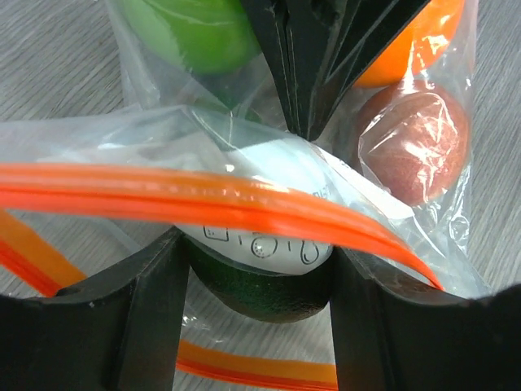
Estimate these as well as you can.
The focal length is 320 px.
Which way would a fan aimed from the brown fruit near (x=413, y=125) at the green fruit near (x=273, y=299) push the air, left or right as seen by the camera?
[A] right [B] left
[B]
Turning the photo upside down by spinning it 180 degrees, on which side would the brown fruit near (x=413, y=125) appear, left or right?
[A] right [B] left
[B]
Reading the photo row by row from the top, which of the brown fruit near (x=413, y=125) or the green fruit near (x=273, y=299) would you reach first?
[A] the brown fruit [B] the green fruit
[A]
